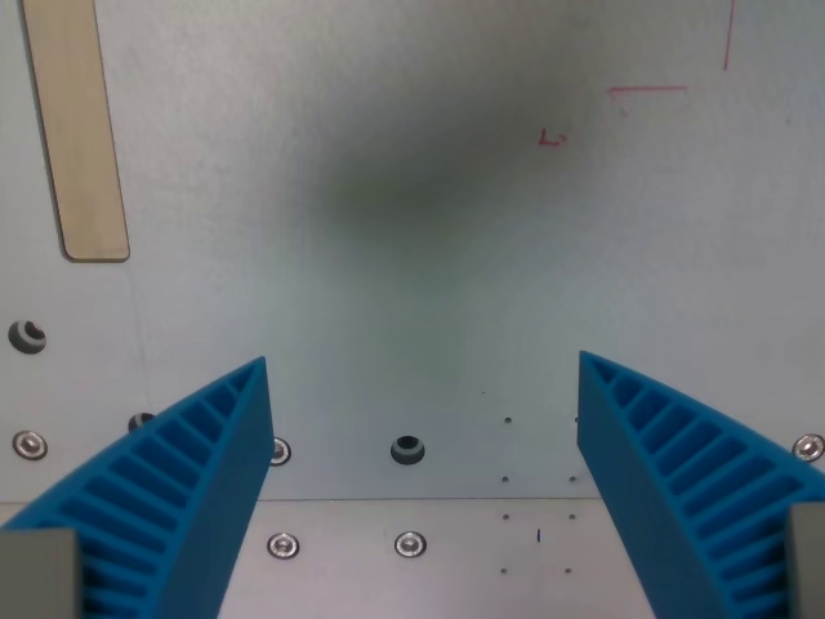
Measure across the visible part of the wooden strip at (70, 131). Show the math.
True size ≈ 2.4 cm
Endpoints: (43, 135), (112, 125)
Size in the image = √((112 - 43)² + (135 - 125)²) = 70 px
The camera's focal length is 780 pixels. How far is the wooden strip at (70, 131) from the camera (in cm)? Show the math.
Depth = focal length × true size / size in the image = 780 × 2.4 / 70 = 26.7 cm
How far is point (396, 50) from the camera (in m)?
0.257
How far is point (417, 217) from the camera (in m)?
0.281
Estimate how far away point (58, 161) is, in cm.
26.9
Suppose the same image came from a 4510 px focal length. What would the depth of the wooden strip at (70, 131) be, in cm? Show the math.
Depth = focal length × true size / size in the image = 4510 × 2.4 / 70 = 154.6 cm
